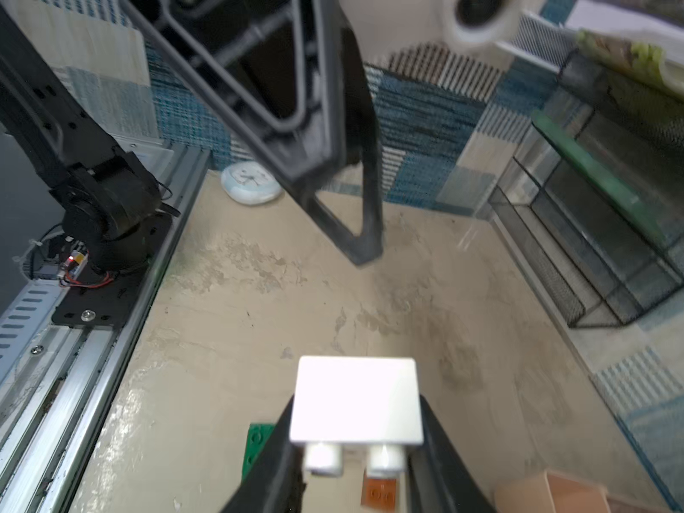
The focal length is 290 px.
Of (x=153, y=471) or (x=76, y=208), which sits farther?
(x=76, y=208)

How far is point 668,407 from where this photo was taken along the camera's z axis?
16.33 inches

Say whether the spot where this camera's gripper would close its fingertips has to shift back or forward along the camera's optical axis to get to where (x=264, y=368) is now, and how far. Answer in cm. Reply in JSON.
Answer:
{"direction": "forward", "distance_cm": 27.5}

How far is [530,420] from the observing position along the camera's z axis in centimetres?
41.7

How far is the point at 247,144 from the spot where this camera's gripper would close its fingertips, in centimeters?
9.1

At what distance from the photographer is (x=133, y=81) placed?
1.805 feet

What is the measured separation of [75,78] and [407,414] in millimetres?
761

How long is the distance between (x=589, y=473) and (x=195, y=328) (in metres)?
0.569

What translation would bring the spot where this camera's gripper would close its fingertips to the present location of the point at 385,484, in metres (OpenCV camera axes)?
(0.041, 0.173, 0.206)

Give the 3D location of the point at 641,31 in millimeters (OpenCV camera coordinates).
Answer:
(351, -246, 317)

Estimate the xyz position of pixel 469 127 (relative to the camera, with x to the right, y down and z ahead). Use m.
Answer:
(0.296, -0.280, 0.652)

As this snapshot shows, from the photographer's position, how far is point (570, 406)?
17.76 inches

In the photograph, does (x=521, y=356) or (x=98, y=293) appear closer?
(x=98, y=293)

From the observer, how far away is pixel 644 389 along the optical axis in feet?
1.454

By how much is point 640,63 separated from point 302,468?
1.546 ft

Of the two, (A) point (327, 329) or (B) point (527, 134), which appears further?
(B) point (527, 134)

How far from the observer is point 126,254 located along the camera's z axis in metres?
0.382

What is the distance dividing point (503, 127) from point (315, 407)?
0.768 meters

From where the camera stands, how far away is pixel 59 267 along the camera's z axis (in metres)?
0.391

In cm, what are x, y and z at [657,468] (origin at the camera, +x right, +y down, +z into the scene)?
(48.4, 30.3, 42.0)

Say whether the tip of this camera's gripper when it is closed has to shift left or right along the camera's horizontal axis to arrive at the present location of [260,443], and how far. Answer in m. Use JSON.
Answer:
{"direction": "left", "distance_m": 0.088}

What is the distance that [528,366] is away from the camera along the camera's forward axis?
48.0 cm

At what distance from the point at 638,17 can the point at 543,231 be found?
0.389 m

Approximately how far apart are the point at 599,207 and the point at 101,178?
0.774 m

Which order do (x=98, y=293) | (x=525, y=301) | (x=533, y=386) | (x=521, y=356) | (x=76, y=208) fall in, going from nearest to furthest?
(x=76, y=208) → (x=98, y=293) → (x=533, y=386) → (x=521, y=356) → (x=525, y=301)

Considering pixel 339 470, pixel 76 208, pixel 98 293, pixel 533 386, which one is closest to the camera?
pixel 339 470

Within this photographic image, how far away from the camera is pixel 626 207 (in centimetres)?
36.6
